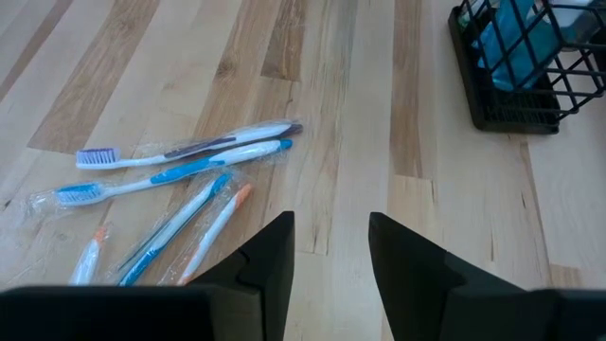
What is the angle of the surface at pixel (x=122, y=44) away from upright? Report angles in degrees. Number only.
90
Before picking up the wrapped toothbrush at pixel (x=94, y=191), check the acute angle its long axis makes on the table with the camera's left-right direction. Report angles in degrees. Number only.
19
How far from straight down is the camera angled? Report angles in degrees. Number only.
25
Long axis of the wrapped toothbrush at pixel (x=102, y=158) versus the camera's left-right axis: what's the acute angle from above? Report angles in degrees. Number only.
16
